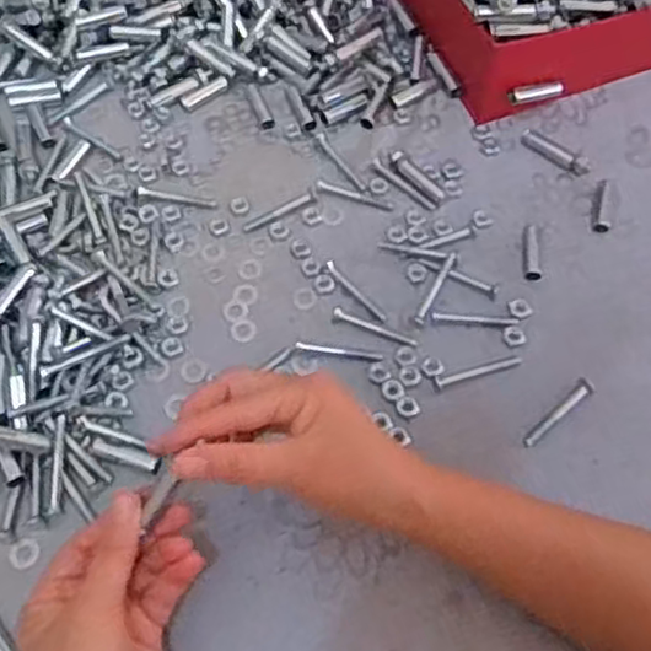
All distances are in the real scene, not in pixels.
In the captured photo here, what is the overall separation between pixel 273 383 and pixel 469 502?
0.376 ft

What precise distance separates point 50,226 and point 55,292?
5.9 cm

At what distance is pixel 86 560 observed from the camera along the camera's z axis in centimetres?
41.6

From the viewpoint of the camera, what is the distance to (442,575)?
465 millimetres

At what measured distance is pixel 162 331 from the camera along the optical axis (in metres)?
0.54

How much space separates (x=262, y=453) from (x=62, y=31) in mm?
412

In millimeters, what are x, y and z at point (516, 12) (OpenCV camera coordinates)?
(129, -211, 561)

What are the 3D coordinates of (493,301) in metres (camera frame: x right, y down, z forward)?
(0.109, -0.016, 0.549)

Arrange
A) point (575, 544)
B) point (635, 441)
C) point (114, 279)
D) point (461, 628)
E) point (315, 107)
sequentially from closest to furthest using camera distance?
point (575, 544), point (461, 628), point (635, 441), point (114, 279), point (315, 107)

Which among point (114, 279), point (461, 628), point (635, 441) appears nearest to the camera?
point (461, 628)

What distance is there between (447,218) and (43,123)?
304 millimetres

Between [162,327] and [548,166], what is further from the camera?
[548,166]

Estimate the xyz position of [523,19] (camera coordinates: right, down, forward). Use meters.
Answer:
(0.135, -0.209, 0.566)

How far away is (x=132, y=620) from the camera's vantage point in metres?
0.42

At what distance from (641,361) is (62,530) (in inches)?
14.06

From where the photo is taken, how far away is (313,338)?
0.54 meters

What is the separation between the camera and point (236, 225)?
585 millimetres

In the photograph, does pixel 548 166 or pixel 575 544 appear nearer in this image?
pixel 575 544

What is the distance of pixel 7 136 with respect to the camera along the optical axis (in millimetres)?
619

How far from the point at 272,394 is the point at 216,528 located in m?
0.10

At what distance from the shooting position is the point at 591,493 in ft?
1.61

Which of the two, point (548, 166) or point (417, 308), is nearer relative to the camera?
point (417, 308)

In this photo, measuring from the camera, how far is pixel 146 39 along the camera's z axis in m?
0.65
